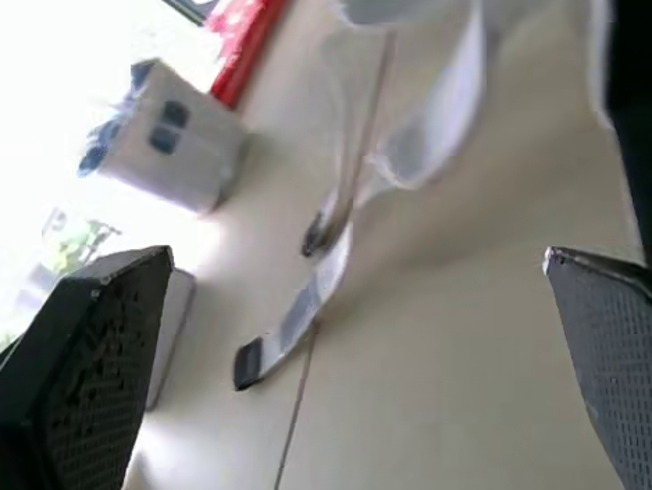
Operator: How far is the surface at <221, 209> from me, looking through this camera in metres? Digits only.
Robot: 0.517
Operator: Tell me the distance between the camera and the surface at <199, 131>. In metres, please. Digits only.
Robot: 0.498
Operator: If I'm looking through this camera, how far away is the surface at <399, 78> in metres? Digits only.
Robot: 0.330
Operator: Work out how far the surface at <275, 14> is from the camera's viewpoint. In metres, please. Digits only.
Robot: 0.683
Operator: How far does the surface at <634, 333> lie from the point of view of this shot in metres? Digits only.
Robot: 0.075
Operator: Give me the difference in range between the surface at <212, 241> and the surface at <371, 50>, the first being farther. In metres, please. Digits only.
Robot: 0.117
